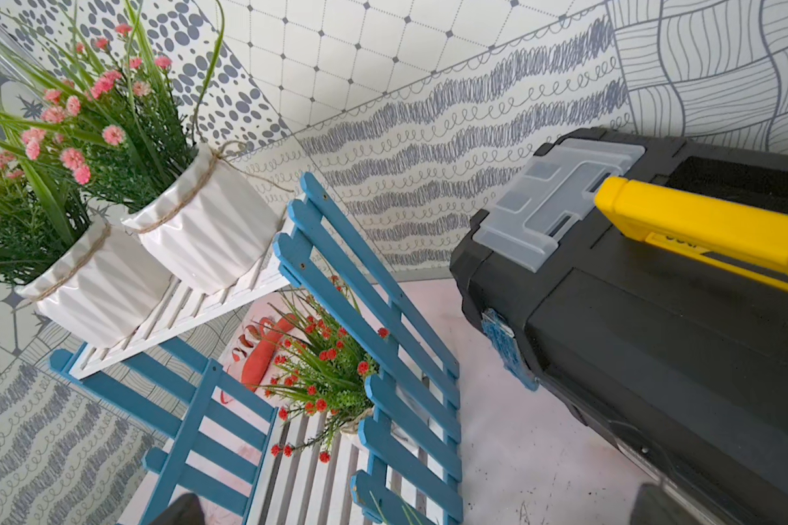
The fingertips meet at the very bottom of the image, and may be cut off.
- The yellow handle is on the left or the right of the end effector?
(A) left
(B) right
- B
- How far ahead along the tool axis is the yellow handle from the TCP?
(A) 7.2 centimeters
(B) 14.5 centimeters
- B
